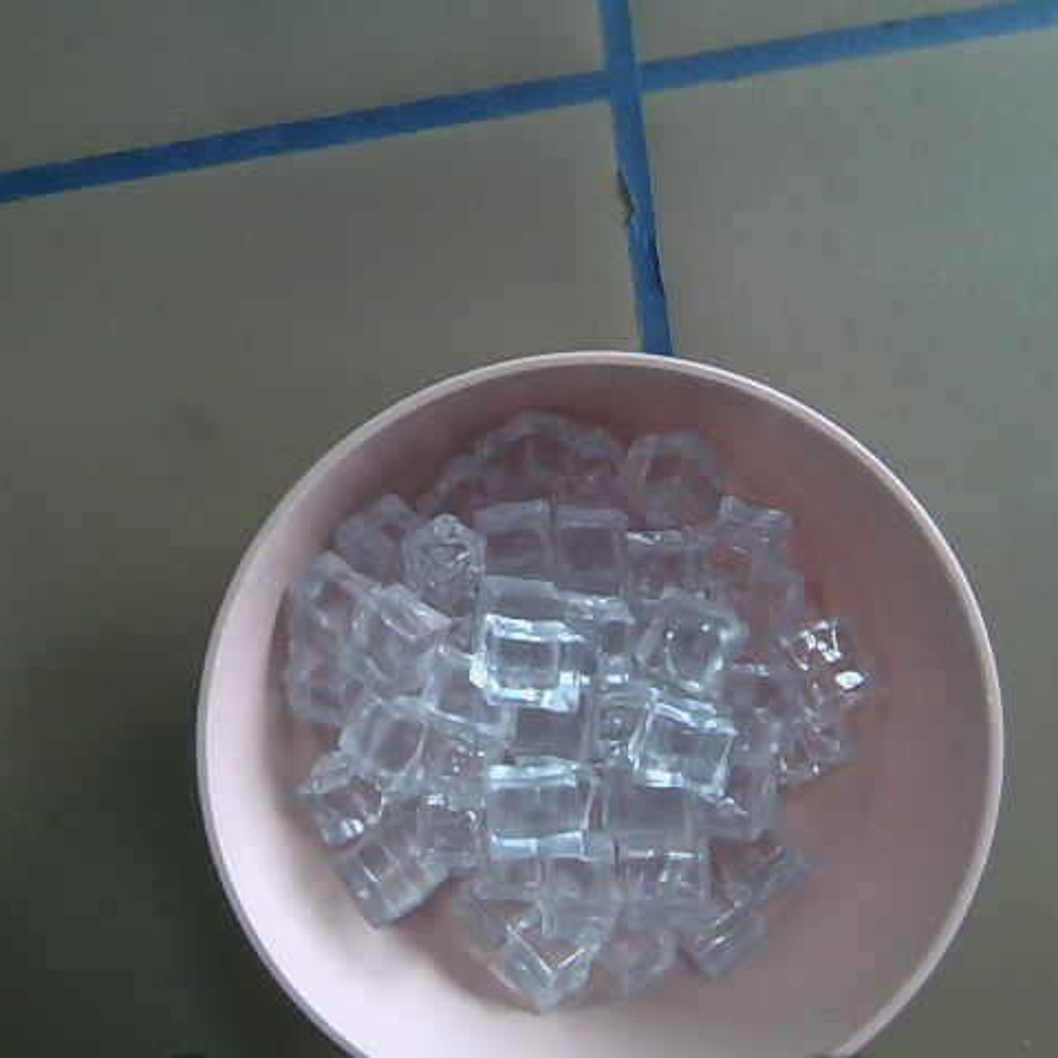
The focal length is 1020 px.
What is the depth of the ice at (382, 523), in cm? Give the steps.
Real size ≈ 2.6 cm
Opposite edges: (359, 571), (396, 496)
Size in the image = √((396 - 359)² + (571 - 496)²) = 84 px
Depth = focal length × real size / size in the image = 1020 × 2.6 / 84 = 31.6 cm
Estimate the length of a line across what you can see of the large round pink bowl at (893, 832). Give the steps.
Real size ≈ 20.0 cm
Opposite edges: (201, 705), (999, 705)
Size in the image = 999 - 201 = 798 px
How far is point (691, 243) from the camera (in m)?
0.345
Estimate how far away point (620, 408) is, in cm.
28.7
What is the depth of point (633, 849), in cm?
30.3
